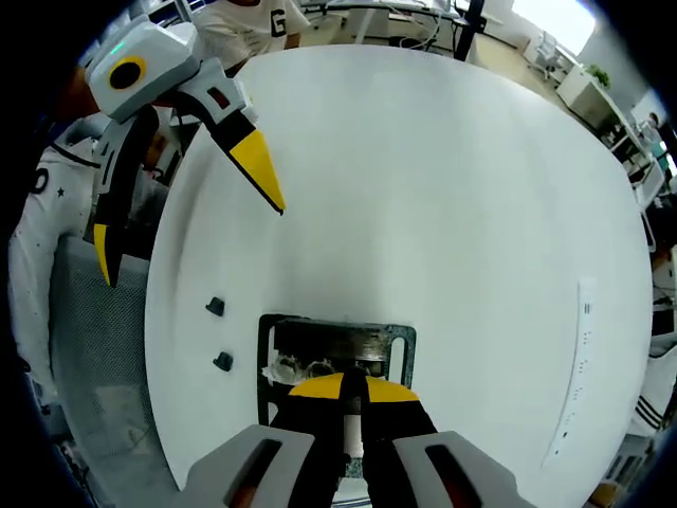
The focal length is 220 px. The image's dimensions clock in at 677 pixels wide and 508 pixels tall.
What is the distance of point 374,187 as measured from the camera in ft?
0.706

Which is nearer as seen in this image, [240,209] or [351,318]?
[351,318]

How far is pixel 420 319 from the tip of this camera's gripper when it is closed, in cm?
9.0

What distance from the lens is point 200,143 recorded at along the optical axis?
0.241 m

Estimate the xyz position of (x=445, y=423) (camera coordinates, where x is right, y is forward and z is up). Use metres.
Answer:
(0.097, 0.169, -0.156)

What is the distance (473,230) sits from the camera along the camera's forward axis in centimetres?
20.5

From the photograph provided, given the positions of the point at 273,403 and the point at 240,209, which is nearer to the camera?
the point at 273,403

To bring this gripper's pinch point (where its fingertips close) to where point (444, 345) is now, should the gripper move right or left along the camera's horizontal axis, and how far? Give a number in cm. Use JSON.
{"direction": "right", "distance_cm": 8.5}

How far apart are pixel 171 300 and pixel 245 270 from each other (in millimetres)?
110

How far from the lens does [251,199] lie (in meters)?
0.217

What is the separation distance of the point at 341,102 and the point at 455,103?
17.3 cm

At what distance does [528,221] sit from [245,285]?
1.072ft

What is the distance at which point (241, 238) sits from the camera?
8.24 inches

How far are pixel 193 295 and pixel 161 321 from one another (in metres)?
0.067

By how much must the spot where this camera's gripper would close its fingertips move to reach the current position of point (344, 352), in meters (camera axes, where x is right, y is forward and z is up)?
(-0.007, 0.019, 0.004)

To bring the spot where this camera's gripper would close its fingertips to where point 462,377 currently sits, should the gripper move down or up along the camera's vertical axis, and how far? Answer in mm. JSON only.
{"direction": "down", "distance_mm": 44}

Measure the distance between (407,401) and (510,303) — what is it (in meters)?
0.186

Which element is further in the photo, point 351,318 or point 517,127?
point 517,127

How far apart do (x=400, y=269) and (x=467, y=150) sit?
0.591 feet

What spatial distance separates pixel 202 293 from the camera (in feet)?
0.656

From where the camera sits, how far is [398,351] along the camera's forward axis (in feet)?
0.600

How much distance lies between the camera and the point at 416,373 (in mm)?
181

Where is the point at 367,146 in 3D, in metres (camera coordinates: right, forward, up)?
(0.021, 0.226, 0.136)

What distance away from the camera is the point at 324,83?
0.835ft

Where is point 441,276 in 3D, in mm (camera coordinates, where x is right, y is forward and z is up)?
(87, 197, -8)
